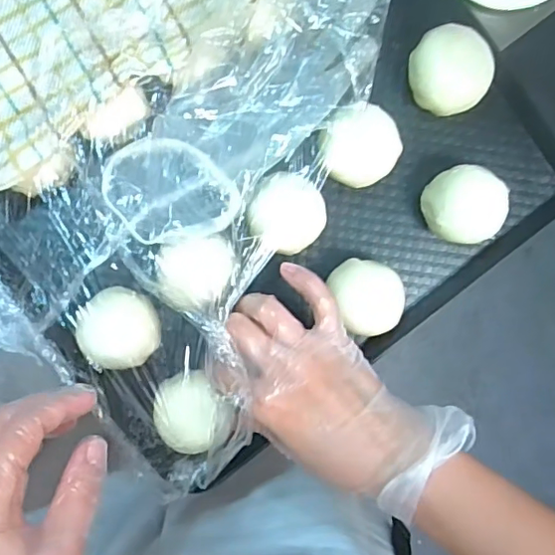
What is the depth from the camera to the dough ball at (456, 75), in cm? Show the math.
Opposite edges: (451, 23), (451, 115)
Real size parallel to the image plane ≈ 5.9 cm
Size in the image = 115 − 23 = 92 px
Focal length ≈ 580 px
Depth = focal length × real size ÷ size in the image = 580 × 5.9 ÷ 92 = 37.2 cm
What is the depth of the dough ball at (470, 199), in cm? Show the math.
Opposite edges: (419, 203), (509, 203)
Real size parallel to the image plane ≈ 5.8 cm
Size in the image = 509 − 419 = 90 px
Depth = focal length × real size ÷ size in the image = 580 × 5.8 ÷ 90 = 37.4 cm
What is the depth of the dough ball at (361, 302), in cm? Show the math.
Opposite edges: (326, 283), (403, 284)
Real size parallel to the image plane ≈ 5.0 cm
Size in the image = √((403 − 326)² + (284 − 283)²) = 77 px
Depth = focal length × real size ÷ size in the image = 580 × 5.0 ÷ 77 = 37.7 cm
